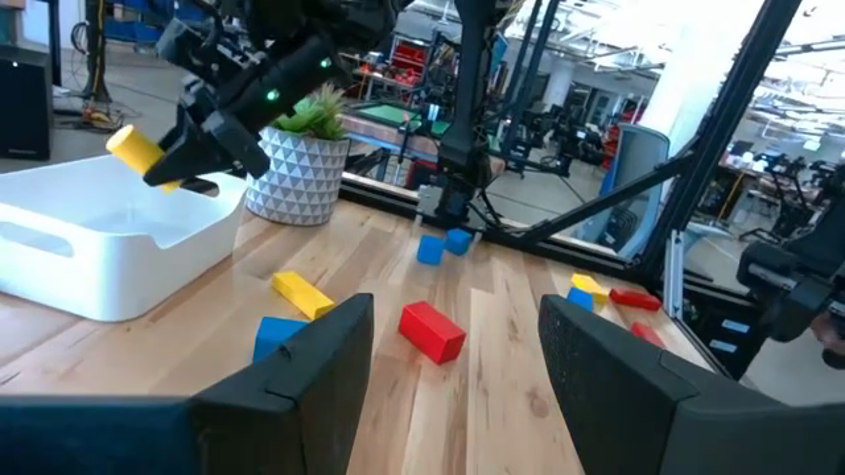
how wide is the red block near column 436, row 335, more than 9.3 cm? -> No
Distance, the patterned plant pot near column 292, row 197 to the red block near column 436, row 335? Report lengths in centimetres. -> Approx. 30.9 cm
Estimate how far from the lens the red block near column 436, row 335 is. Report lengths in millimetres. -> Approx. 400 mm
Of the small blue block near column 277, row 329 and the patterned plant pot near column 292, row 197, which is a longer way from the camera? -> The patterned plant pot
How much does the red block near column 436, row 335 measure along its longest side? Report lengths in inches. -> Approx. 2.7 in
